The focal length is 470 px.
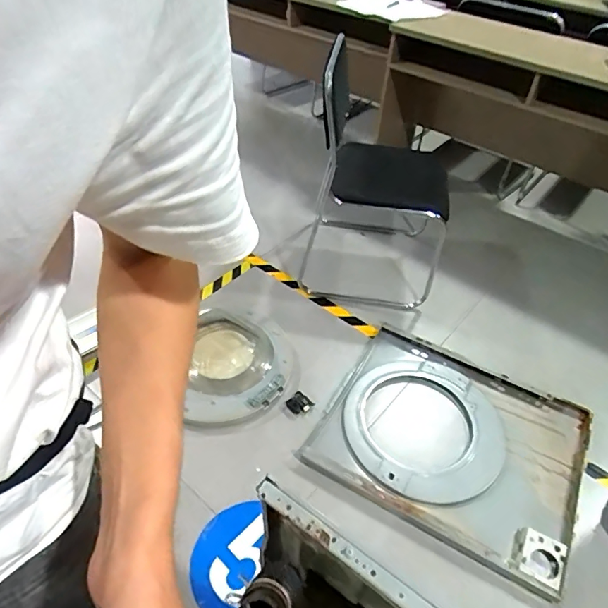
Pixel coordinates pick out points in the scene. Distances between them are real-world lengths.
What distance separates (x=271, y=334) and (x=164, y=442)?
3.661 feet

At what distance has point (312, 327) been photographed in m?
1.518

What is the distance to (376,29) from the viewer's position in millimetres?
1386

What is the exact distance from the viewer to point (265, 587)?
43.3 centimetres

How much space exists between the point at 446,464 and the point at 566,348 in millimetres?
445

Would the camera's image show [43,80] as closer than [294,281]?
Yes

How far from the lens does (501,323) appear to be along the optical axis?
4.482 feet

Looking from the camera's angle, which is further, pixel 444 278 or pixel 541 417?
pixel 444 278

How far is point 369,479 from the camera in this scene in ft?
3.920

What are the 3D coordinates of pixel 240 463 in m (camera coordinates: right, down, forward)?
(-0.168, 0.419, 1.247)

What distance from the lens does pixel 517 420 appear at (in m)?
1.240

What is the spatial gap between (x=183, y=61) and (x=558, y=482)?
4.105ft

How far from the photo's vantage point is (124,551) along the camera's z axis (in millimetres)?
291

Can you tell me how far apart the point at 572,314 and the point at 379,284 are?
571mm

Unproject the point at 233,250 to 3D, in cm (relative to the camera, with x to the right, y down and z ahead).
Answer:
(-4.4, -3.4, 29.7)

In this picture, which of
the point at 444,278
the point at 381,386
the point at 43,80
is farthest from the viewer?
the point at 444,278

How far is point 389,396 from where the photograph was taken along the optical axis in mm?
1389

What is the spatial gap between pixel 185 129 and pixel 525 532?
1.145 m

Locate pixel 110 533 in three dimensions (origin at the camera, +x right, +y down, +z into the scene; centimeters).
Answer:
(-12.3, 14.6, 30.2)

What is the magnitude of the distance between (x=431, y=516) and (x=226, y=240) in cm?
103.0

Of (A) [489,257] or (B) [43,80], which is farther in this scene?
(A) [489,257]

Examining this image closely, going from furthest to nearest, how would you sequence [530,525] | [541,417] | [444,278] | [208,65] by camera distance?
[444,278] → [541,417] → [530,525] → [208,65]

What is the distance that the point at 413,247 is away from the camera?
1.597m
